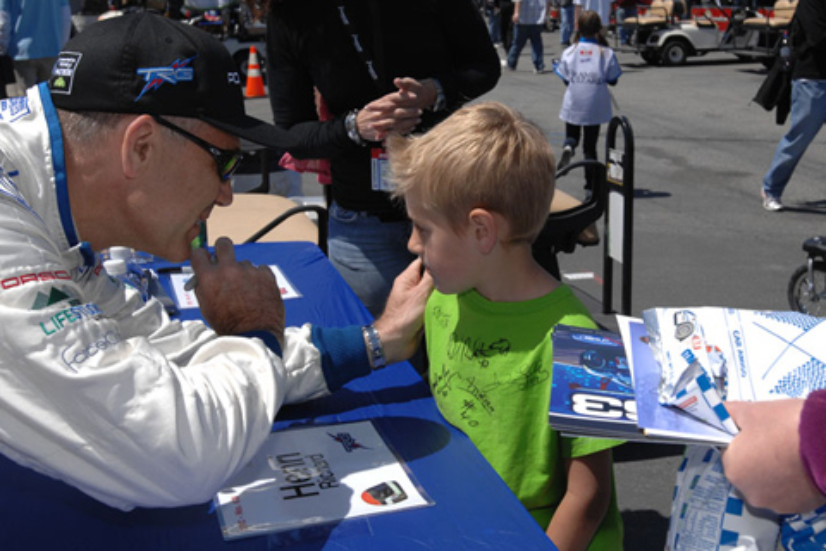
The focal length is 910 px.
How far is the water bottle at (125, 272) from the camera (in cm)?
240.8
